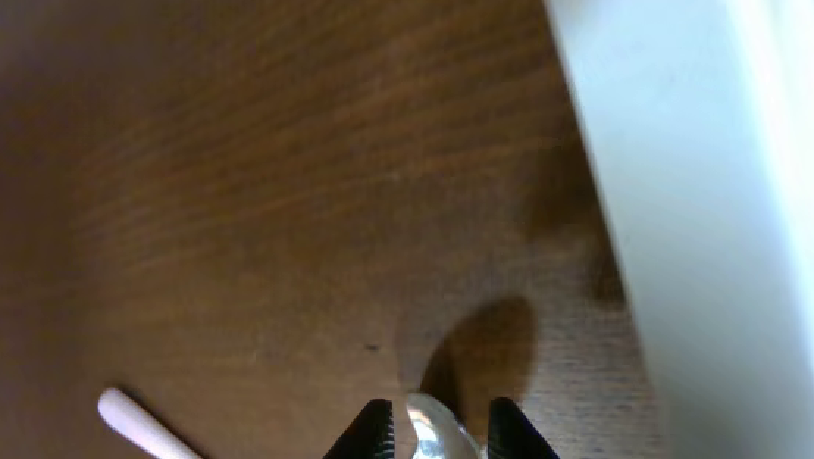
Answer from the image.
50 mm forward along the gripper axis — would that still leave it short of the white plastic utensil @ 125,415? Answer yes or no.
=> yes
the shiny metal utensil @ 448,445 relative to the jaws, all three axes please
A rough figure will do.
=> right 2 mm, down 35 mm and forward 26 mm
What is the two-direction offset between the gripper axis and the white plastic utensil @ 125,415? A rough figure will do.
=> left 159 mm and down 105 mm
